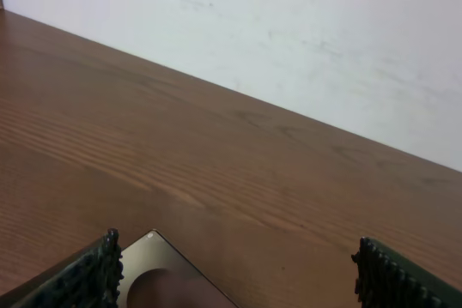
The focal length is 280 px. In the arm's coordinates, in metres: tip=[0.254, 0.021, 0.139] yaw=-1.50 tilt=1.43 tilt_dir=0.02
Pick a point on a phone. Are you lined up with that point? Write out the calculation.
Phone: at (162, 283)
Spot straight below the gripper: below the picture
Offset right in the picture ≈ -0.021 m
Offset up in the picture ≈ 0.064 m
Picture right, in the arm's axes = (cos(yaw), sin(yaw)) = (cos(-1.50), sin(-1.50)) = (0.071, -0.997)
Picture up, in the arm's axes = (-sin(yaw), cos(yaw)) = (0.997, 0.071)
Move = offset right × picture right + offset up × picture up = -0.021 × (0.071, -0.997) + 0.064 × (0.997, 0.071) = (0.062, 0.025) m
New position = tip + move = (0.254, 0.021) + (0.062, 0.025) = (0.316, 0.046) m
Distance to move = √(0.062² + 0.025²) = 0.067 m
Lined up (within 0.02 m)? 0.067 ≥ 0.02, so no
